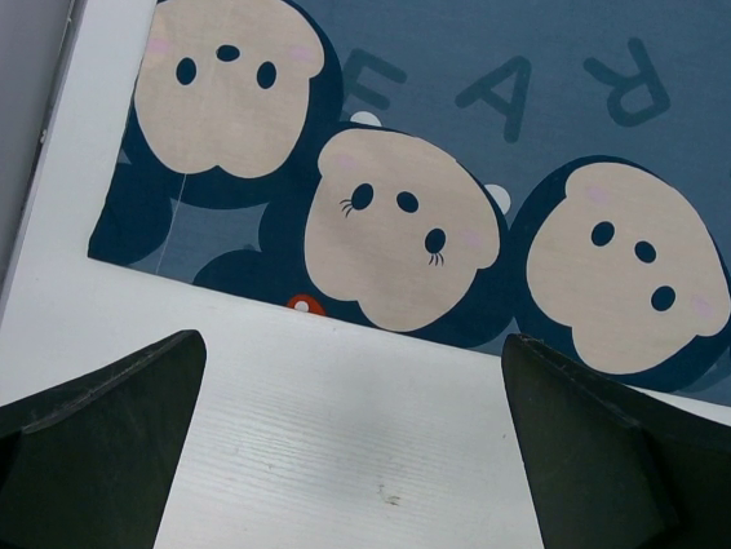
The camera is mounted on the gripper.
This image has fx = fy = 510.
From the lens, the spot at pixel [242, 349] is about 13.3 inches away.
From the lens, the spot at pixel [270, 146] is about 13.7 inches away.
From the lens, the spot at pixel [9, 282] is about 13.8 inches away.
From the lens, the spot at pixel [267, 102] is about 13.8 inches away.
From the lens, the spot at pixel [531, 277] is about 13.3 inches away.
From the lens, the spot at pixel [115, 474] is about 3.9 inches away.
